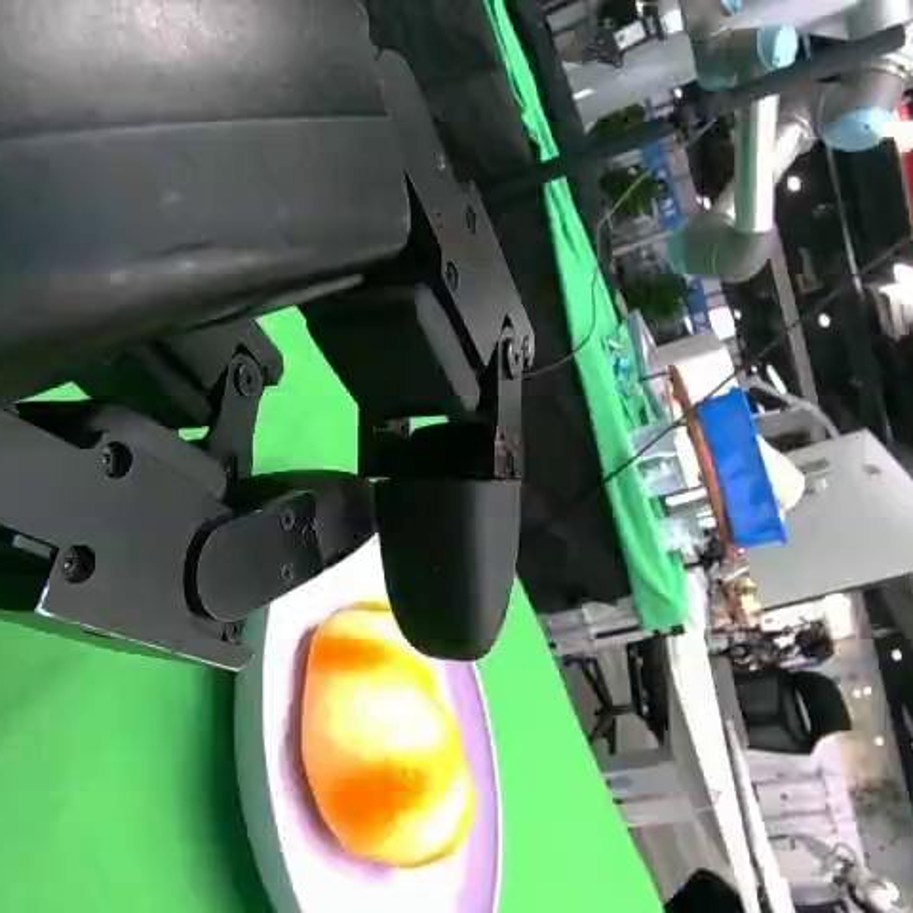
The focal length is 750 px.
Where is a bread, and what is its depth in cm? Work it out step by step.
Location: (383, 752)
Endpoints: (336, 613), (420, 864)
Span in pixels = sqrt((420 - 336)**2 + (864 - 613)**2) = 265 px
Real span ~ 9.6 cm
Depth = focal length * real span / span in pixels = 750 * 9.6 / 265 = 27.2 cm
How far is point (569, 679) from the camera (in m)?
3.516
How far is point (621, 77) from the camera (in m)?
1.528
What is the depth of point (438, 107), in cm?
89.8
